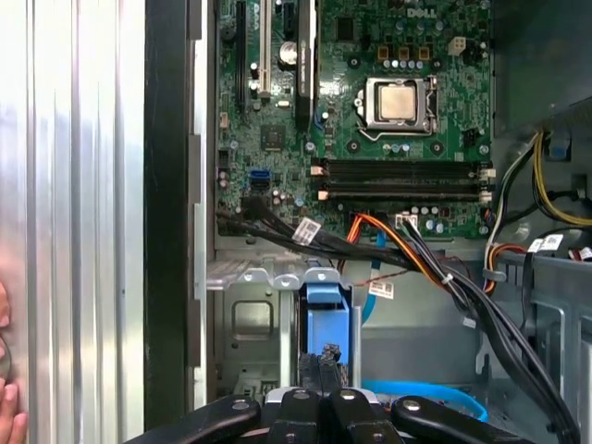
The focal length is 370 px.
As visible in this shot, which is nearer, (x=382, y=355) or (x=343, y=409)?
(x=343, y=409)

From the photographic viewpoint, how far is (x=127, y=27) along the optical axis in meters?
0.333

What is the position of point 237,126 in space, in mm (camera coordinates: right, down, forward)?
(-50, -88, 318)

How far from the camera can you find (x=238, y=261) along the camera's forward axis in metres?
0.300

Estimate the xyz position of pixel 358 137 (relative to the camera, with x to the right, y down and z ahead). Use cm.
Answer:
(5.6, -7.9, 32.3)

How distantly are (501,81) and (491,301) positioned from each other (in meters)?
0.201

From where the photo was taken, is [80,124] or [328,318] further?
[80,124]

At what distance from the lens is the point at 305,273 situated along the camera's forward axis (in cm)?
18.3

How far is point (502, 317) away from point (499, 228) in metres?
0.097

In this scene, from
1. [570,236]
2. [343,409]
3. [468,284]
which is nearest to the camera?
[343,409]

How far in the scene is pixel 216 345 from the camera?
331mm

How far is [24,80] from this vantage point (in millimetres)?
330

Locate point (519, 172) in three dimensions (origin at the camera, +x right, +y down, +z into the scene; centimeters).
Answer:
(20.6, -5.0, 33.4)

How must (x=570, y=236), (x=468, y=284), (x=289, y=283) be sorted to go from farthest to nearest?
1. (x=570, y=236)
2. (x=468, y=284)
3. (x=289, y=283)

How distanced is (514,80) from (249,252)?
0.271 metres

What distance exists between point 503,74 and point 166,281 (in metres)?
0.334

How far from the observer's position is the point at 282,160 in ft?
1.049

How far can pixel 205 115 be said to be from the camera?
172mm

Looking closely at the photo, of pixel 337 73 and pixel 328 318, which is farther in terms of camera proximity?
pixel 337 73

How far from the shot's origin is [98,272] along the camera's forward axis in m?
0.334

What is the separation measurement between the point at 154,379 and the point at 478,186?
28.8 centimetres

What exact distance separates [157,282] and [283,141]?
0.192 m

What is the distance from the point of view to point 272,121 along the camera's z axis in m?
0.320
